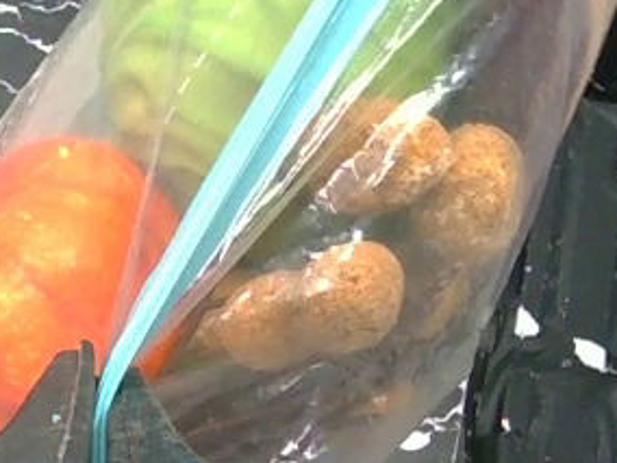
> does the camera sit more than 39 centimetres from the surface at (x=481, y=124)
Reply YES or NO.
NO
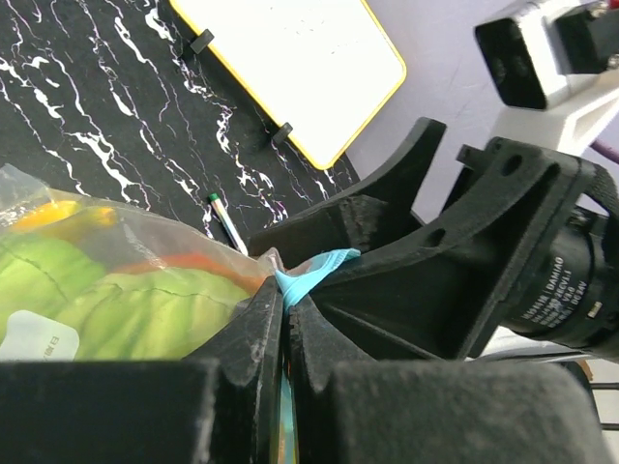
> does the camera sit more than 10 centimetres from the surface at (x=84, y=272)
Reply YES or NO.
YES
